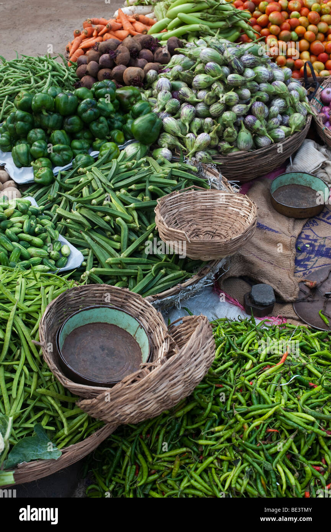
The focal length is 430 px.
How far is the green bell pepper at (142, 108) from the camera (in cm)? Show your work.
Endpoints: (130, 114), (151, 105)
Physical span ≈ 21.4 cm
Span in pixels = √((151 − 130)² + (114 − 105)²) = 23 px
Distance = focal length × physical span / span in pixels = 430 × 21.4 / 23 = 400.1 cm
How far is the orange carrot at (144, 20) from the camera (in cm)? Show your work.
Endpoints: (134, 15), (154, 24)
Physical span ≈ 28.4 cm
Span in pixels = √((154 − 134)² + (24 − 15)²) = 22 px
Distance = focal length × physical span / span in pixels = 430 × 28.4 / 22 = 555.1 cm
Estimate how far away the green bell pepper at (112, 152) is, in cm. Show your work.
Endpoints: (99, 151), (119, 151)
Physical span ≈ 19.0 cm
Span in pixels = 119 − 99 = 20 px
Distance = focal length × physical span / span in pixels = 430 × 19.0 / 20 = 408.5 cm
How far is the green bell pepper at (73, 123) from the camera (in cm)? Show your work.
Endpoints: (63, 124), (83, 124)
Physical span ≈ 19.2 cm
Span in pixels = 83 − 63 = 20 px
Distance = focal length × physical span / span in pixels = 430 × 19.2 / 20 = 412.8 cm
